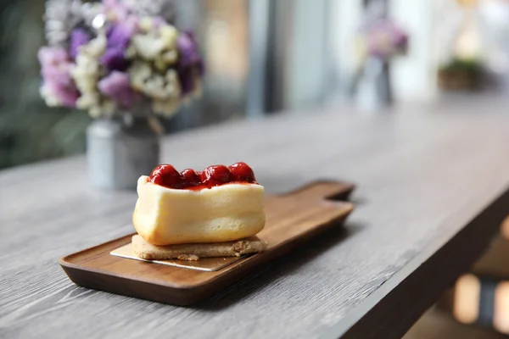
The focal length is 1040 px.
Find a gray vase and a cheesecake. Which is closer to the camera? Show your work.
Gray vase: pixel (120, 152), depth ~ 103.5 cm
Cheesecake: pixel (198, 205), depth ~ 71.8 cm
Compare the depths: 71.8 < 103.5
Closer to the camera: cheesecake
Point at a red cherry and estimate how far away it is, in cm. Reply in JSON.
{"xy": [166, 176], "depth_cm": 71.3}
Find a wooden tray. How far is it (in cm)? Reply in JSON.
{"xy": [195, 283], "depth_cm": 67.9}
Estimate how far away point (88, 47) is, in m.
0.978
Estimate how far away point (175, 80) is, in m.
0.984
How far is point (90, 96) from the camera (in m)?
0.990
